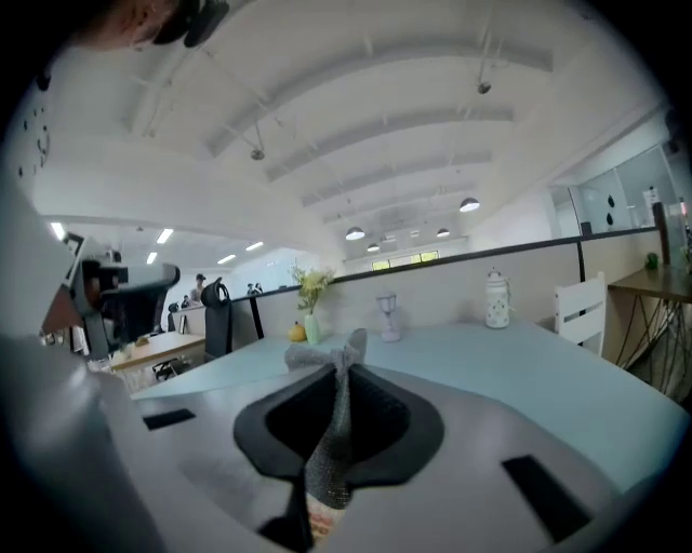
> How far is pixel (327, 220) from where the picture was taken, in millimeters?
Depth: 5280 millimeters.
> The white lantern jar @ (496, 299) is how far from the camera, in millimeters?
About 402 millimeters.
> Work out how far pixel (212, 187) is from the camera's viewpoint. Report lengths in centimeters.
Roughly 211.6 centimeters from the viewpoint.
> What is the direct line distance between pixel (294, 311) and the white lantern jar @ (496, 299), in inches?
approx 33.6 inches
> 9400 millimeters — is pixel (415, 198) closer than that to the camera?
yes
